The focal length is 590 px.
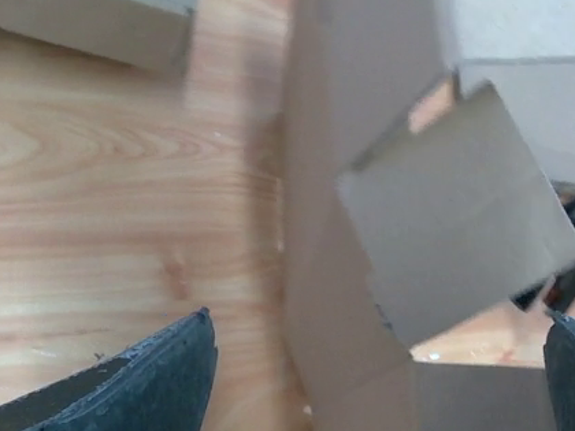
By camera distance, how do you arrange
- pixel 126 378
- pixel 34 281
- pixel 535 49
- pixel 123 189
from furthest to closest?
pixel 123 189 > pixel 34 281 > pixel 535 49 > pixel 126 378

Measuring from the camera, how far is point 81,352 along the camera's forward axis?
1.256 ft

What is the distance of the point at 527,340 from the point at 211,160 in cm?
31.1

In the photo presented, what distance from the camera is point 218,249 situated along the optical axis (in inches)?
17.13

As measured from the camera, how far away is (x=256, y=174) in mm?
467

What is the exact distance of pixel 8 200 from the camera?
402 mm

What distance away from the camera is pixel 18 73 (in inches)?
17.11

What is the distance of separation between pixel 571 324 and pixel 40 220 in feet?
1.164

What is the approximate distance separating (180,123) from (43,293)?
154 millimetres

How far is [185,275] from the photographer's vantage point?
421 mm

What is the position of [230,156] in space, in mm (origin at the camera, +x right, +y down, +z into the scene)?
(-41, -44, 465)

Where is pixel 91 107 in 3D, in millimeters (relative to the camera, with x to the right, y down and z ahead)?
(-133, -74, 442)

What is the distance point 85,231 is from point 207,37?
18.7cm

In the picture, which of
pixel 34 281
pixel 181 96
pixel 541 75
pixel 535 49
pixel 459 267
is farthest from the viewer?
pixel 541 75

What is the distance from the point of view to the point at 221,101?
1.572 feet

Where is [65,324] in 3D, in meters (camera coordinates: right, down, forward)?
(-0.134, 0.068, 0.386)

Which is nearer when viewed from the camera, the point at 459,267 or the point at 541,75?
the point at 459,267

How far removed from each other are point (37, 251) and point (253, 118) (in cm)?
18.5

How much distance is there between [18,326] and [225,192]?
0.525 ft

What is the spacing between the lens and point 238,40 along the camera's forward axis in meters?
0.505

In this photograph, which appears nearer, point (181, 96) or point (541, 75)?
point (181, 96)

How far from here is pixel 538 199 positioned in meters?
0.204

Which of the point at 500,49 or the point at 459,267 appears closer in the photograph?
the point at 500,49
